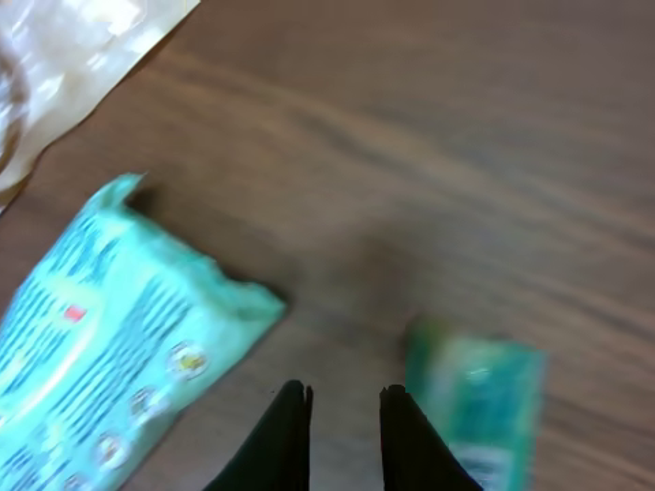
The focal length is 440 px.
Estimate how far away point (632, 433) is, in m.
0.153
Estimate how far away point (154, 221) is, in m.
0.172
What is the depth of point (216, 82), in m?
0.175
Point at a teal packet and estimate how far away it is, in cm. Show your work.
Pixel: (130, 325)
Endpoints: (13, 300), (164, 433)
Span in pixels = √((164 − 13)² + (433 − 300)²) = 201 px
Actual span ≈ 6.7 cm
Depth = focal length × actual span / span in pixels = 440 × 6.7 / 201 = 14.7 cm
